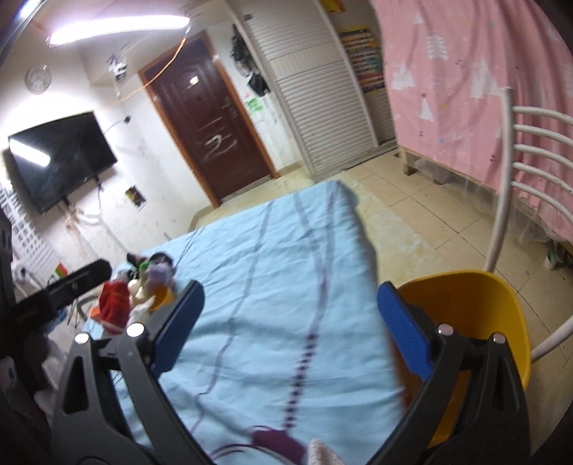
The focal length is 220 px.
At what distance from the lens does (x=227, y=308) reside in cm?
20.8

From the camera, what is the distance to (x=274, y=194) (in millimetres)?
2293

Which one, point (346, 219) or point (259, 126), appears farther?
point (259, 126)

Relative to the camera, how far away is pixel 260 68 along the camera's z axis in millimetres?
1499

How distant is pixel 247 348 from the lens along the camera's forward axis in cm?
16.2

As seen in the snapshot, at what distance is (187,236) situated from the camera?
40.0 cm

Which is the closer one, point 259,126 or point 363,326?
point 363,326

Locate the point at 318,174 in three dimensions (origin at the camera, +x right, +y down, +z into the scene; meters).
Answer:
(0.272, -0.497, 2.077)

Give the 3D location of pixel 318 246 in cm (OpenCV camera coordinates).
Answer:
(2.9, 2.2, 23.0)

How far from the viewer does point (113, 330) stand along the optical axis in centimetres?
20.2

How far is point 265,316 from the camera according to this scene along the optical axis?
18.2cm

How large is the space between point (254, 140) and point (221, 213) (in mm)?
927

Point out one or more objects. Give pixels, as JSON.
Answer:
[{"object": "yellow bin", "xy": [476, 311]}, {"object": "white chair", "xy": [501, 186]}]

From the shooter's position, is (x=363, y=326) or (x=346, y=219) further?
(x=346, y=219)

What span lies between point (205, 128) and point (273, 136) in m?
0.806

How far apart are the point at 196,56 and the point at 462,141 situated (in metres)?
2.618

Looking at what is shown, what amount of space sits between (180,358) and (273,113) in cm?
248.9

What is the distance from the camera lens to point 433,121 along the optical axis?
100.0 centimetres
